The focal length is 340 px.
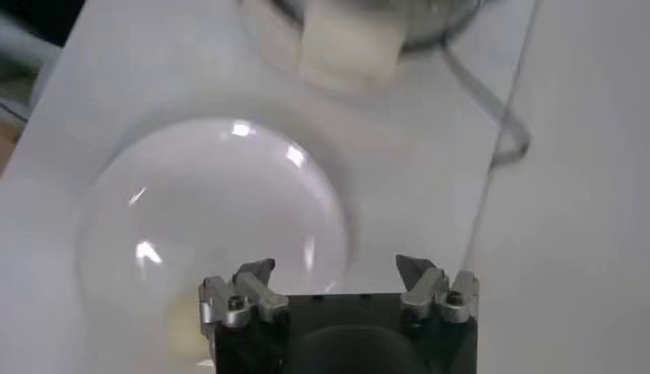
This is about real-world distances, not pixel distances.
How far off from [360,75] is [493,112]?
314mm

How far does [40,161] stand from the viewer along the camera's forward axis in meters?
0.382

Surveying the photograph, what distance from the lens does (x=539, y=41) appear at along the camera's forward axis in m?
0.546

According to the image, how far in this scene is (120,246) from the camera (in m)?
0.386

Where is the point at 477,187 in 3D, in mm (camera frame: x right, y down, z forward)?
(225, -5, 506)

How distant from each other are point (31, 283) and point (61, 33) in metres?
0.732

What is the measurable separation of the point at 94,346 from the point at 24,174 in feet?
0.691

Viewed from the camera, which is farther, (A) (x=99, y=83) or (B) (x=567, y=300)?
(B) (x=567, y=300)

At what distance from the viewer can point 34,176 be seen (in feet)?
1.247

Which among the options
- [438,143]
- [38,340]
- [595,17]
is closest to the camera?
[38,340]

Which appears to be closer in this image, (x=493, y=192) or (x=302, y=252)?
(x=302, y=252)

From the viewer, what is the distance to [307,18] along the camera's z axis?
0.269 m

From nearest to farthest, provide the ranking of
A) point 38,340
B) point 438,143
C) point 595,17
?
point 38,340
point 438,143
point 595,17

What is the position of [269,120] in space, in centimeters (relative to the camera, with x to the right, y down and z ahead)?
(-7.8, -9.3, 44.4)

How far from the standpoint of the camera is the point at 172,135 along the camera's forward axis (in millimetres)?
395

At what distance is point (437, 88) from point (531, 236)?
0.891ft

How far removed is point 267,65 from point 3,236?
361 millimetres

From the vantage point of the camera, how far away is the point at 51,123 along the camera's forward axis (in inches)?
15.23

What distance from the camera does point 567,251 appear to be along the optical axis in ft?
1.751

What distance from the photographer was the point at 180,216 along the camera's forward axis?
1.336 ft

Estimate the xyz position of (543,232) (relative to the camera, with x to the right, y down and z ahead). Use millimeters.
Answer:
(339, 65, 526)

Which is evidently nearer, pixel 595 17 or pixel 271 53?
pixel 271 53

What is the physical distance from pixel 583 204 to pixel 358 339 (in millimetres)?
586
